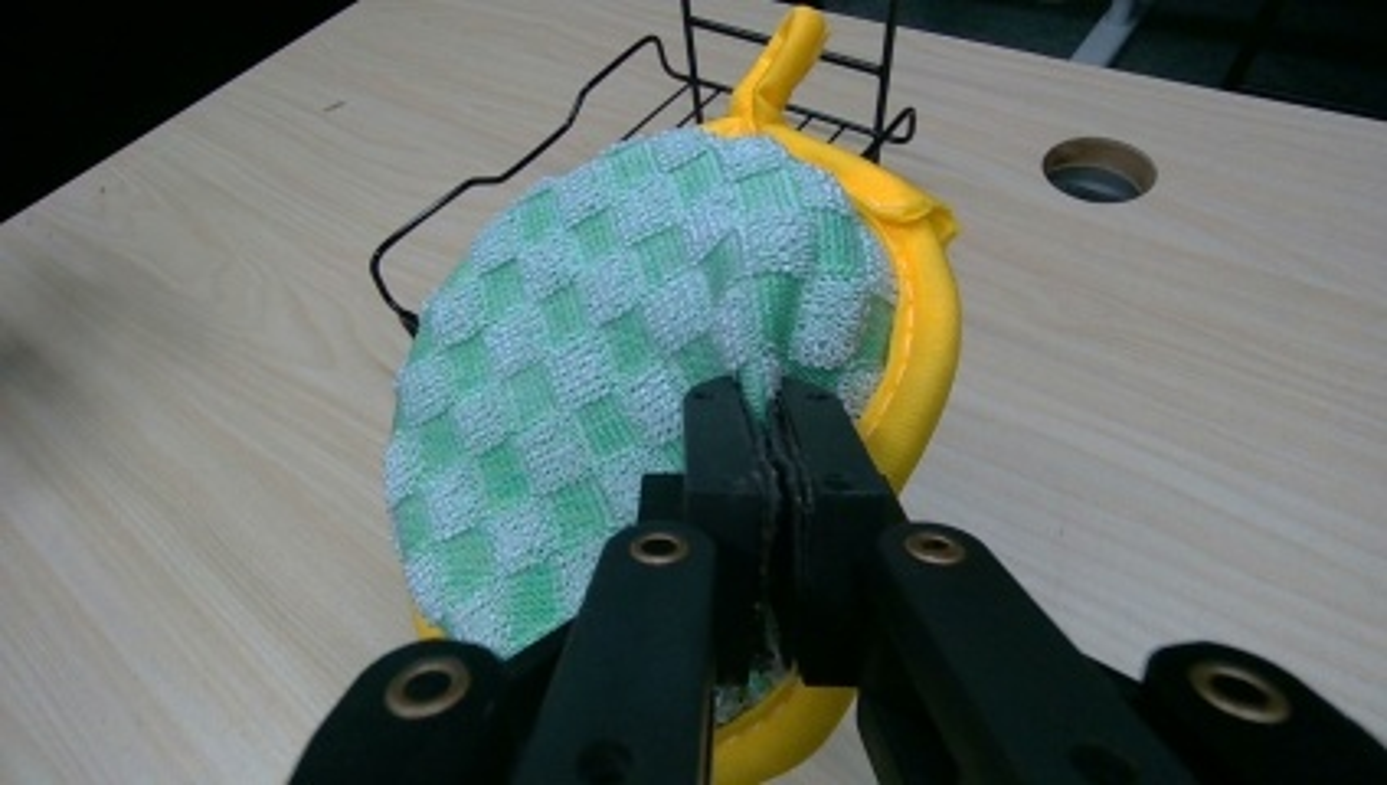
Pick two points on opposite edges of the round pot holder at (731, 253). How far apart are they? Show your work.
Actual size ≈ 12.5 cm
Edges: (397, 540), (926, 196)
Size in pixels = √((926 - 397)² + (540 - 196)²) = 631 px
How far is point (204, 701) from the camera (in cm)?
24.6
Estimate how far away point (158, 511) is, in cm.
29.7
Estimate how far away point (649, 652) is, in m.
0.06
